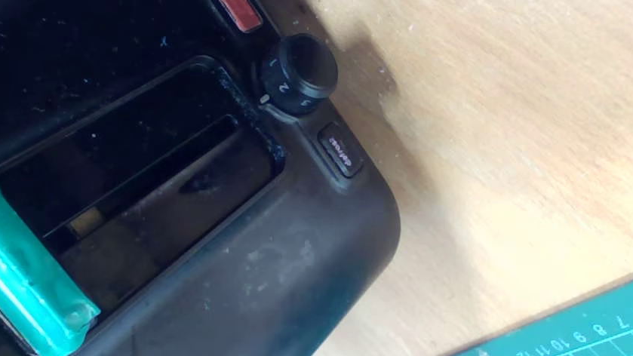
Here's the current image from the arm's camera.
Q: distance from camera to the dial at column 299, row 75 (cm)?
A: 24.5 cm
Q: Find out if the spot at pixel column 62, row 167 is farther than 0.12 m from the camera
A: yes
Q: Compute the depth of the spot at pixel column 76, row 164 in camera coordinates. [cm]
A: 19.3 cm
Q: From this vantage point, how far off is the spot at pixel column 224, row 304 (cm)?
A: 20.4 cm
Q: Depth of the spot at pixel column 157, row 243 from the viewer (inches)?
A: 7.7 in
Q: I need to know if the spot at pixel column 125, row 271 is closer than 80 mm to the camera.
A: no
